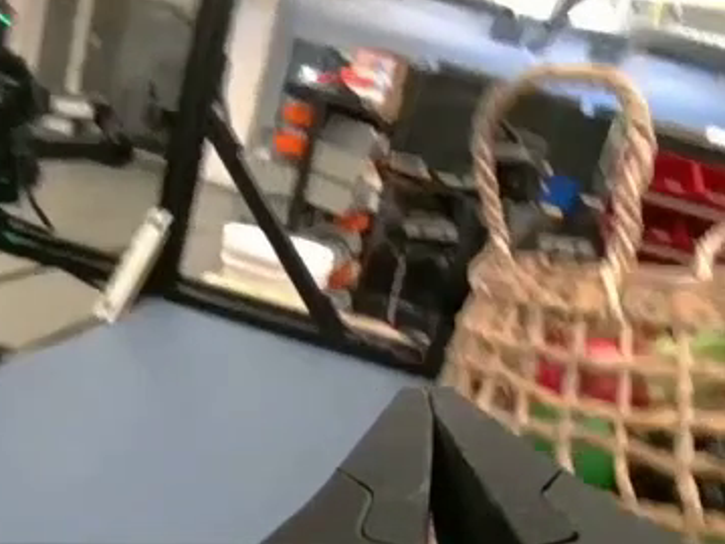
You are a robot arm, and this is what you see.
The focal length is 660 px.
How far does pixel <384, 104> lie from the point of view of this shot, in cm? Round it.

About 315 cm.

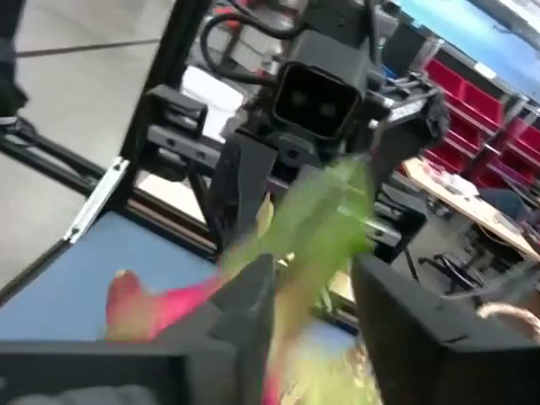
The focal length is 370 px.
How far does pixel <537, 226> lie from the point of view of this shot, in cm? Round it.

About 310 cm.

